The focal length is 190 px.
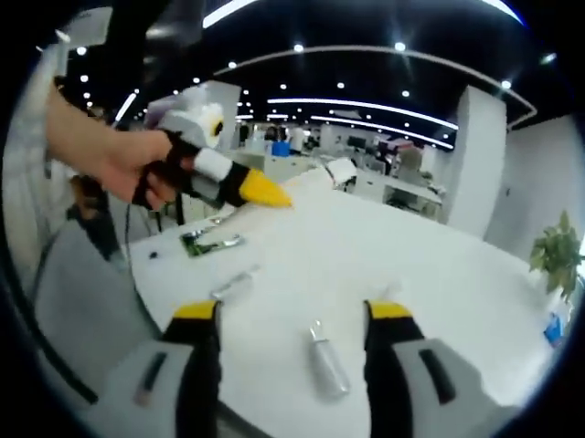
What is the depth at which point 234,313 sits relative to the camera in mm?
265

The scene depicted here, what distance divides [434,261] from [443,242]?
250 millimetres

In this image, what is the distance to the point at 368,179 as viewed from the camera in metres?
2.240

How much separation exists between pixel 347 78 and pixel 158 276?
443.5 cm

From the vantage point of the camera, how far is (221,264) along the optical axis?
37.5 centimetres

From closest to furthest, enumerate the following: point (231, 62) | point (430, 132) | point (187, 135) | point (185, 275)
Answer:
point (187, 135), point (185, 275), point (231, 62), point (430, 132)

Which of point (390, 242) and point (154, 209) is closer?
point (154, 209)

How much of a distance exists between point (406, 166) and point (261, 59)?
3425 millimetres

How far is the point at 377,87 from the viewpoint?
311.4 centimetres

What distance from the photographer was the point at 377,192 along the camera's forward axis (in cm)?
221.5

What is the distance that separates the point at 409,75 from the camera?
2.225m

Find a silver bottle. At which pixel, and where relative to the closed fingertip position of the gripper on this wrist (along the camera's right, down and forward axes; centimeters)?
(327,364), offset (3.1, 12.3, 5.1)

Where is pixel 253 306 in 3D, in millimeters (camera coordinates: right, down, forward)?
(-64, 146, 287)

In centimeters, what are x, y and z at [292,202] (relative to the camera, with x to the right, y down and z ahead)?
(-0.1, -1.5, 18.6)

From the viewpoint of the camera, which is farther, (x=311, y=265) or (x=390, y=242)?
(x=390, y=242)

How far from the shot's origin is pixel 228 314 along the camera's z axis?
260mm

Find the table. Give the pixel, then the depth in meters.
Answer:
(439, 273), 0.417 meters

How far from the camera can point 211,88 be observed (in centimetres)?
347.0

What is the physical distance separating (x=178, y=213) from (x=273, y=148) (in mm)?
2590
